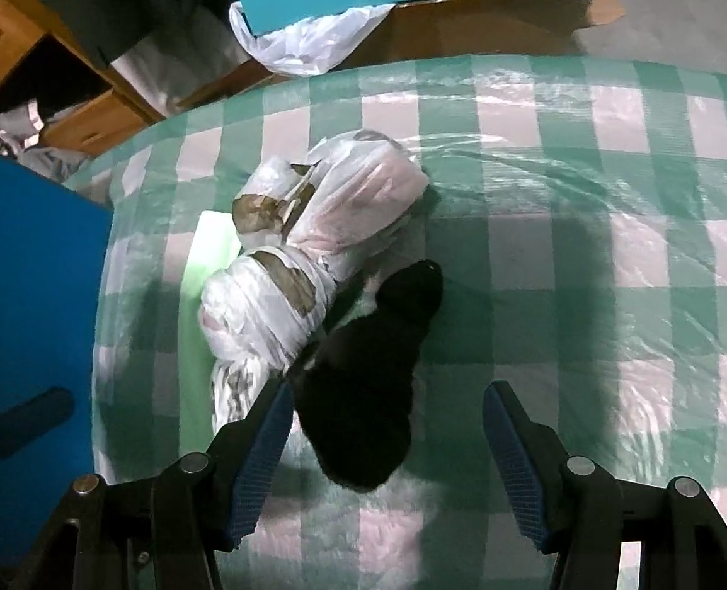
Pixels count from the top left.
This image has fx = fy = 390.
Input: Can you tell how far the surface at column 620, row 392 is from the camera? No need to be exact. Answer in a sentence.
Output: The distance between the lens and the surface at column 620, row 392 is 14 cm.
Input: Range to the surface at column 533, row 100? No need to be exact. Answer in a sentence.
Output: The depth at the surface at column 533, row 100 is 16 cm.
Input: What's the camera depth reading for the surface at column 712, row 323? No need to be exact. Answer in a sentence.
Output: Along the camera's viewing axis, the surface at column 712, row 323 is 13 cm out.
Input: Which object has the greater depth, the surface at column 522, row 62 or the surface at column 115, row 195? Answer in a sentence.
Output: Comparing how far the surface at column 522, row 62 and the surface at column 115, row 195 are from the camera, the farther is the surface at column 115, row 195.
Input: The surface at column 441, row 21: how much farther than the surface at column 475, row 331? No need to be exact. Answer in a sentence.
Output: The surface at column 441, row 21 sits deeper in the scene than the surface at column 475, row 331, by 14 cm.
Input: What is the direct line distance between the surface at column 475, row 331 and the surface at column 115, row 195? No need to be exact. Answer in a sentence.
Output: The real-world distance between the surface at column 475, row 331 and the surface at column 115, row 195 is approximately 26 cm.
